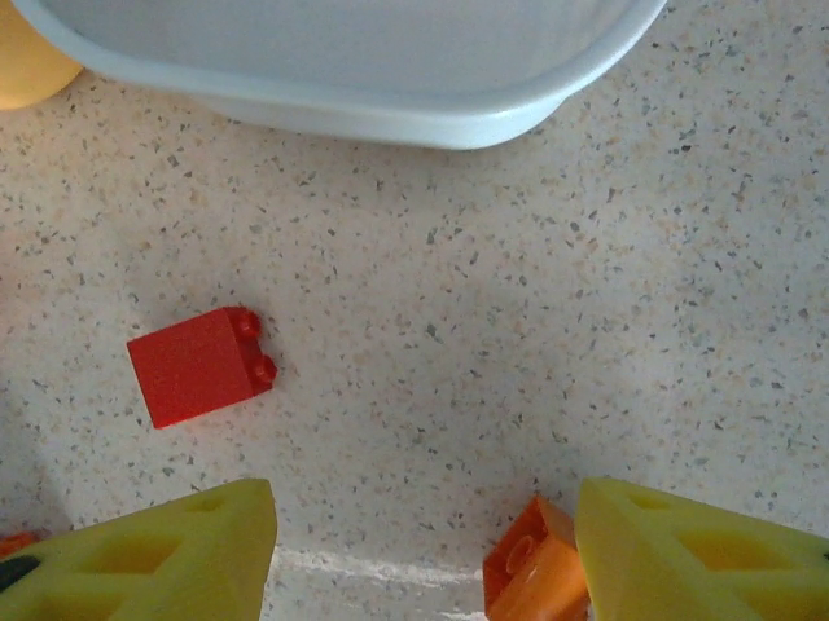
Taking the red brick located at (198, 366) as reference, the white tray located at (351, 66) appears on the right side in the photo.
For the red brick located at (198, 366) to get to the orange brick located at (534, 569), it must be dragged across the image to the right.
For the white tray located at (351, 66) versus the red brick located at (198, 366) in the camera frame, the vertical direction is up.
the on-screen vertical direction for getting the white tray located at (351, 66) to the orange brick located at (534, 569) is down
